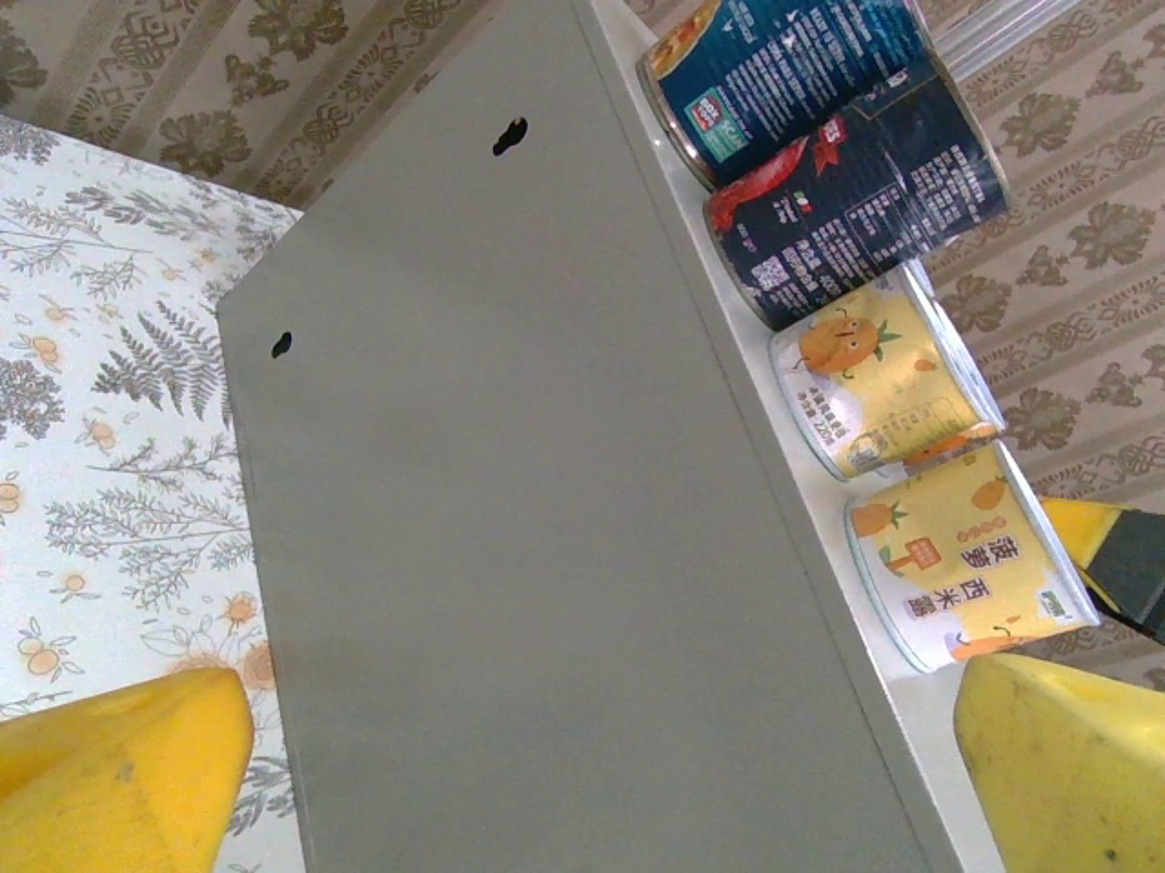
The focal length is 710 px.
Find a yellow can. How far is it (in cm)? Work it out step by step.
Position in the image: (965, 564)
Edges: (875, 603), (1053, 529)
Apparent span = sqrt((1053 - 875)^2 + (603 - 529)^2) = 193 px
Real span: about 6.6 cm
Distance = focal length * real span / apparent span = 710 * 6.6 / 193 = 24.3 cm
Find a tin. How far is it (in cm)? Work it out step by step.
Position in the image: (900, 173)
Edges: (815, 131), (892, 266)
Apparent span = sqrt((892 - 815)^2 + (266 - 131)^2) = 155 px
Real span: about 6.4 cm
Distance = focal length * real span / apparent span = 710 * 6.4 / 155 = 29.3 cm
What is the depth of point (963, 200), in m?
0.274
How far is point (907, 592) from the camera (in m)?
0.265
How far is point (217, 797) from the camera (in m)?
0.088
